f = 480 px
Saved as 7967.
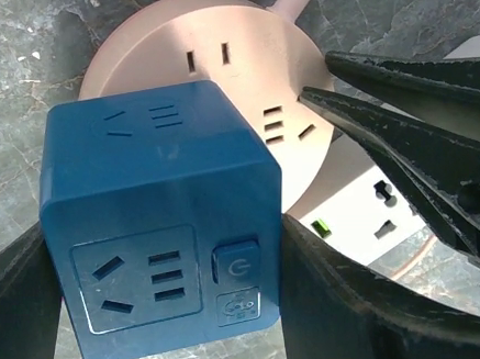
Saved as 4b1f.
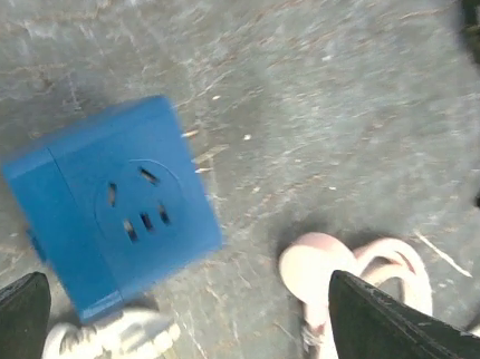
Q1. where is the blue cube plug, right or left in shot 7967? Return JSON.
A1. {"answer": "left"}

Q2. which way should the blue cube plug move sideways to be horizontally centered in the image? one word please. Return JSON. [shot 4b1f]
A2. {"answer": "right"}

